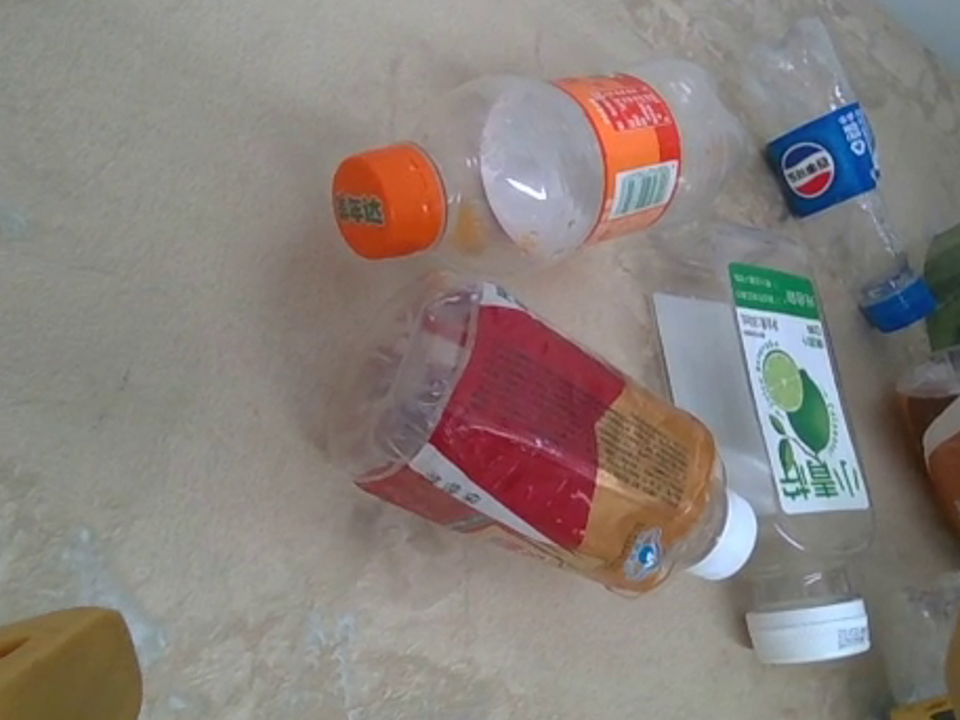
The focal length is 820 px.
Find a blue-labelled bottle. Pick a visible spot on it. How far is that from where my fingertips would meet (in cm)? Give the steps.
Where the fingertips would meet: at (534, 635), depth ~ 9.4 cm
Blue-labelled bottle: at (809, 112), depth ~ 39.4 cm
Forward = object depth - fingertip depth = 39.4 - 9.4 = 30.0 cm
Right of the fingertips ~ 13.6 cm
Down from the fingertips ~ -14.3 cm
Total distance = sqrt(forward**2 + right**2 + down**2) = sqrt(30.0**2 + 13.6**2 + (-14.3)**2) = 35.9 cm
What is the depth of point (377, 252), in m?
0.227
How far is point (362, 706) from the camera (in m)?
0.213
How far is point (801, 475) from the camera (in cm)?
28.4
